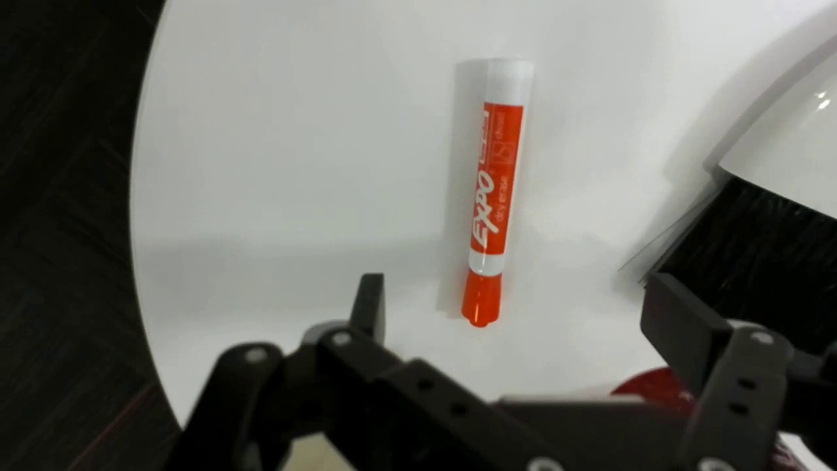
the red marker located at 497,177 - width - 0.016 metres
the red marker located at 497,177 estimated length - 0.118 metres
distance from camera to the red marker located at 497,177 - 0.195 metres
